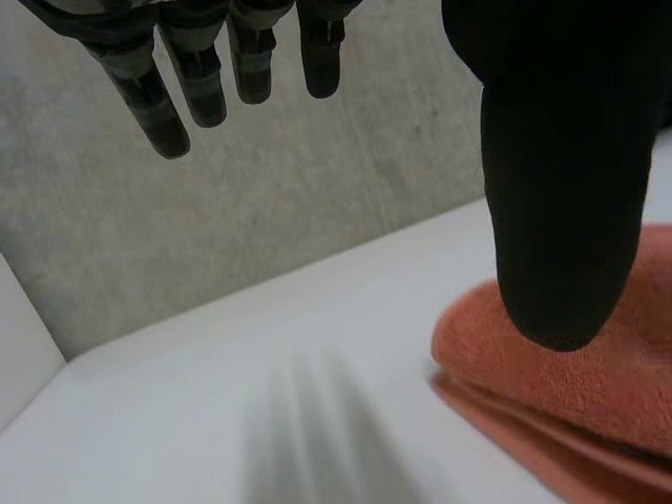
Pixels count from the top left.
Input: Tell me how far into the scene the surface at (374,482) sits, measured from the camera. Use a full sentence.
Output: The range from the camera to the surface at (374,482) is 9.3 inches.
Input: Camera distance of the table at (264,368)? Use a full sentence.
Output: The estimated depth of the table at (264,368) from the camera is 16.2 inches.
